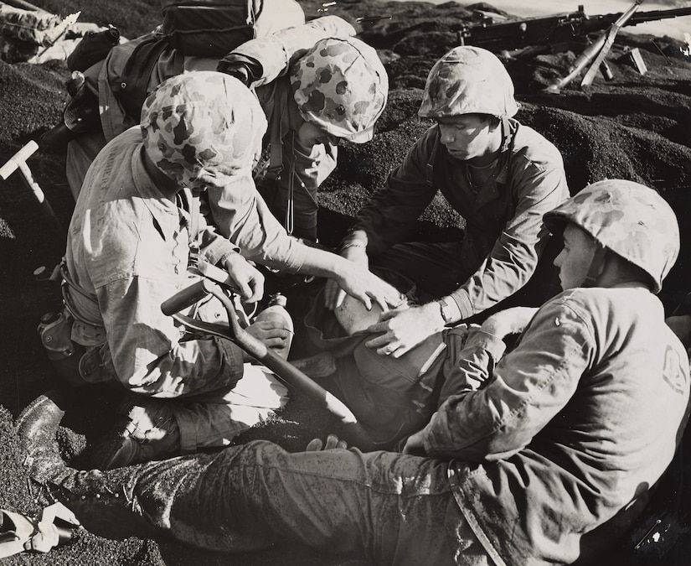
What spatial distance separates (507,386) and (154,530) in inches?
64.9

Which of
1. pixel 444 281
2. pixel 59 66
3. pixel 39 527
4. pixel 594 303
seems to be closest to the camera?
pixel 594 303

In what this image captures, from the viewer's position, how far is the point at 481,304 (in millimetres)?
3953

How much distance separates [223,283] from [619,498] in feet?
6.96

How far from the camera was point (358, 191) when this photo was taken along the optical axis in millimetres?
5582

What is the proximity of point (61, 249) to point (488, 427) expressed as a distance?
3.44 m

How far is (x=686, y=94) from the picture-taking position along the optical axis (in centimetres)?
731

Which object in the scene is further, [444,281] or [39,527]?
[444,281]

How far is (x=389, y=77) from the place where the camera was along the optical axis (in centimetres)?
795

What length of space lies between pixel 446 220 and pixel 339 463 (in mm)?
2777

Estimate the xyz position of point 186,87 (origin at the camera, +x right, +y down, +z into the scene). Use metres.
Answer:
(-0.65, -0.80, 3.00)

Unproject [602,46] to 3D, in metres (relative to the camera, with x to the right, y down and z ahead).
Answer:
(2.67, -2.45, 7.59)

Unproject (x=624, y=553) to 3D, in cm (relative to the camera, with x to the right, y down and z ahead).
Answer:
(115, 111, 301)

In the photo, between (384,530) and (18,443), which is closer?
(384,530)

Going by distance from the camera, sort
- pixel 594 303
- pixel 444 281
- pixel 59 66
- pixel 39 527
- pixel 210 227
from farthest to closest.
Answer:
pixel 59 66 > pixel 444 281 > pixel 210 227 > pixel 39 527 > pixel 594 303

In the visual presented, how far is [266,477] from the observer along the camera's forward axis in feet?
9.63

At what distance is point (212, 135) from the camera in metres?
3.00

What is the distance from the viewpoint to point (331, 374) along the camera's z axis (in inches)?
155

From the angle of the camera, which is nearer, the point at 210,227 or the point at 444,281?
the point at 210,227

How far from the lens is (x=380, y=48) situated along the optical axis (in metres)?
9.15

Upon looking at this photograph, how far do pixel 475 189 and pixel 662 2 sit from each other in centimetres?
583

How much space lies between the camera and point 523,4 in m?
9.74

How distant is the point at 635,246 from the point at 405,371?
134 cm
